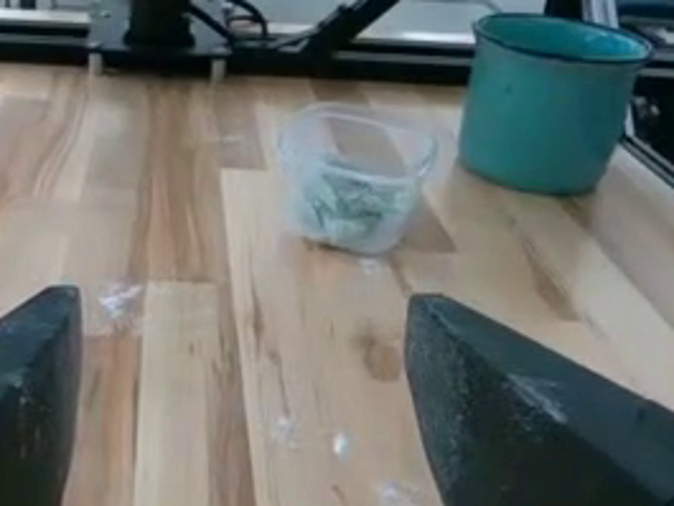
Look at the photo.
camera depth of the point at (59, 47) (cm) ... 68.7
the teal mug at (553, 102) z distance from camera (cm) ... 54.6
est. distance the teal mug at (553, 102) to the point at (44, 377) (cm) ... 50.4
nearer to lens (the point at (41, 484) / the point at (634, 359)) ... point at (41, 484)
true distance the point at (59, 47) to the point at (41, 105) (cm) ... 11.0
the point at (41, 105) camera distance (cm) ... 60.2
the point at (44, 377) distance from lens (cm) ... 8.2
